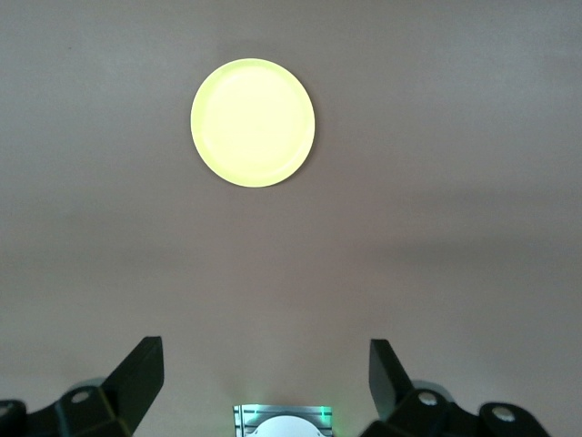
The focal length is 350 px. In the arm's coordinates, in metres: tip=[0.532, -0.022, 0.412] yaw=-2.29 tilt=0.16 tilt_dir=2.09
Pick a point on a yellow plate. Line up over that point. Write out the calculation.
Yellow plate: pixel (253, 117)
Going straight down, the gripper lands at: (297, 188)
Gap right in the picture ≈ -0.066 m
Gap up in the picture ≈ 0.110 m
Picture right, in the arm's axes = (cos(yaw), sin(yaw)) = (cos(-2.29), sin(-2.29)) = (-0.659, -0.752)
Picture up, in the arm's axes = (-sin(yaw), cos(yaw)) = (0.752, -0.659)
Move = gap right × picture right + gap up × picture up = -0.066 × (-0.659, -0.752) + 0.110 × (0.752, -0.659) = (0.126, -0.023) m
Target = tip + move = (0.532, -0.022) + (0.126, -0.023) = (0.658, -0.045) m
Length of the move = √(0.126² + (-0.023)²) = 0.128 m
Lined up to begin with (within 0.02 m)? 0.128 ≥ 0.02, so no
